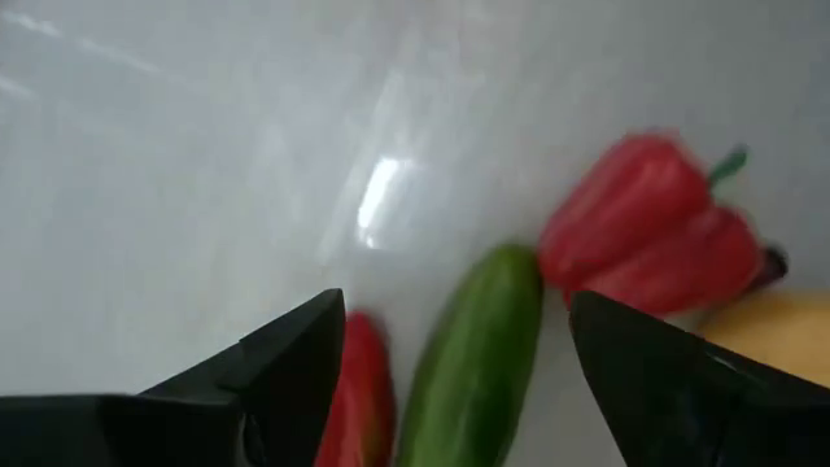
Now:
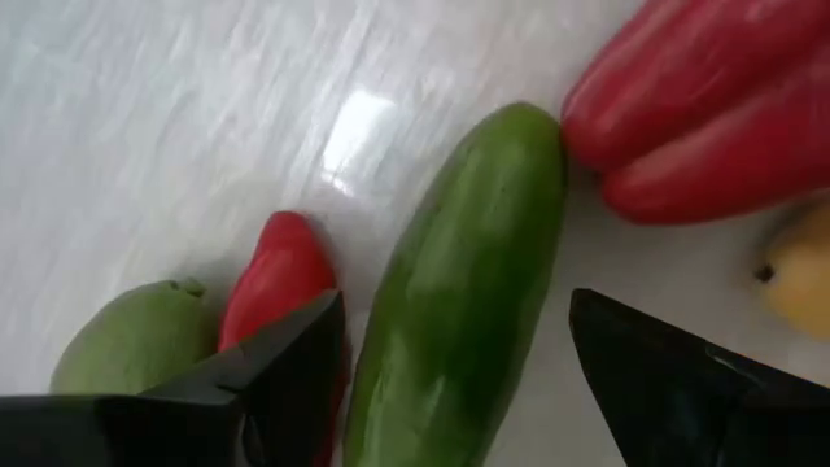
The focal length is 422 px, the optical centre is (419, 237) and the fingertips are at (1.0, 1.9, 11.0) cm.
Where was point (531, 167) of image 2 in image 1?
[517, 283]
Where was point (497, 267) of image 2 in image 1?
[499, 346]
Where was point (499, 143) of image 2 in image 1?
[497, 266]
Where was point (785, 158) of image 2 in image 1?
[676, 285]
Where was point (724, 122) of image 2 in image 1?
[638, 260]
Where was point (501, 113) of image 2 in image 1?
[497, 249]
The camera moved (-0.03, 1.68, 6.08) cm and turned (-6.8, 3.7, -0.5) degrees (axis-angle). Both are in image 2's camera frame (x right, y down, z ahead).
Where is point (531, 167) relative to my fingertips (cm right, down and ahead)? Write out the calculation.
Same point in image 1: (517, 283)
Lens distortion: small
Corrected for the turn = (517, 283) rotated by (6.8, -3.7, 0.5) degrees = (488, 233)
Parallax in y = 233 - 167 = 66 px
Pixels from centre = 233 - 237 = -4 px
Depth = (focal length * move down - pixels from centre * move ahead) / parallax = (422 * 1.68 - (-4) * 6.08) / 66 = (708.96 - (-24.32)) / 66 = 733.28 / 66 = 11.1 cm
Right of the camera = (x - centre x) * depth / focal length = (531 - 419) * 11.1 / 422 = 2.9 cm
Down from the camera = (y - centre y) * depth / focal length = (167 - 237) * 11.1 / 422 = -1.8 cm
Offset = (right, down, depth) - fingertips = (2.9, -1.8, 11.1) - (1.0, 1.9, 11.0) = (1.9, -3.7, 0.1) cm
Would the fingertips close on that exact spot? no
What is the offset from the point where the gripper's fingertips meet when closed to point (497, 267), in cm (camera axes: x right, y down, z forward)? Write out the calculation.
Same point in image 1: (499, 346)
Lens distortion: small
Corrected for the turn = (499, 346) rotated by (6.8, -3.7, 0.5) degrees = (469, 294)
Parallax in x = 469 - 497 = -28 px
Pixels from centre = 469 - 419 = 50 px
Depth = (focal length * move right - pixels from centre * move ahead) / parallax = (422 * (-0.03) - 50 * 6.08) / (-28) = (-12.66 - 304) / (-28) = -316.66 / (-28) = 11.3 cm
Right of the camera = (x - centre x) * depth / focal length = (497 - 419) * 11.3 / 422 = 2.1 cm
Down from the camera = (y - centre y) * depth / focal length = (267 - 237) * 11.3 / 422 = 0.8 cm
Offset = (right, down, depth) - fingertips = (2.1, 0.8, 11.3) - (1.0, 1.9, 11.0) = (1.1, -1.1, 0.3) cm
Would the fingertips close on that exact spot? maybe
